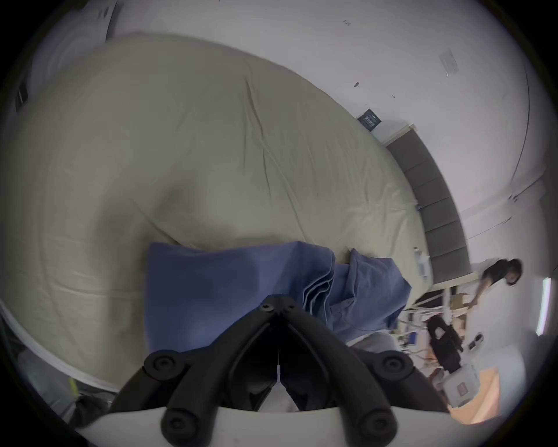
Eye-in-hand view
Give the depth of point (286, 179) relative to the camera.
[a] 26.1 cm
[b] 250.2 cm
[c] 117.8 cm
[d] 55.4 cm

[a]

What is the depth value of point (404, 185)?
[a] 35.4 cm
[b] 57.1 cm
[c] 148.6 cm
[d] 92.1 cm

[d]

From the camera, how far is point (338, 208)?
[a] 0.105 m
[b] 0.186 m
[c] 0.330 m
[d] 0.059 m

[c]

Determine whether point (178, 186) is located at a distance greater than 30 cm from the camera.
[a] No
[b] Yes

[a]

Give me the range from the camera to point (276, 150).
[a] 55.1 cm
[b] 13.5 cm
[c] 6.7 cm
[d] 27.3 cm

[d]

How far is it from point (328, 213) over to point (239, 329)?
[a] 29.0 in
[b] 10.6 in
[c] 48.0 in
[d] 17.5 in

[b]

